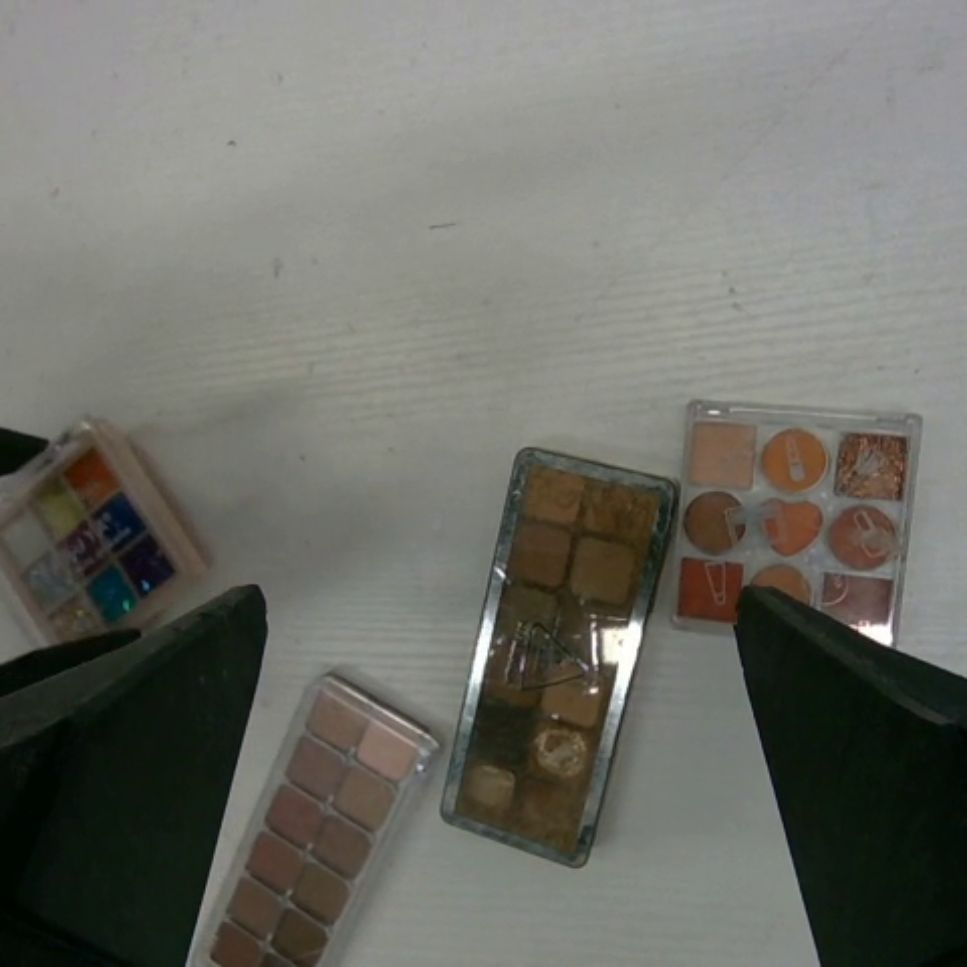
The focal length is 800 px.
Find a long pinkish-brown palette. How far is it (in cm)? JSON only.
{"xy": [319, 816], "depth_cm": 28.2}
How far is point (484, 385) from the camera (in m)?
0.26
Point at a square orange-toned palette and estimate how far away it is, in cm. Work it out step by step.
Location: (796, 520)
Edges: (682, 513), (909, 530)
Apparent size = √((909 - 682)² + (530 - 513)²) = 228 px
True size ≈ 6.4 cm
Depth = focal length · true size / apparent size = 800 · 6.4 / 228 = 22.5 cm
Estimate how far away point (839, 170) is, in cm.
22.8
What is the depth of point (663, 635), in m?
0.25
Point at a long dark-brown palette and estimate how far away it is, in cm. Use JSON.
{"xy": [557, 653], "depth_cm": 25.4}
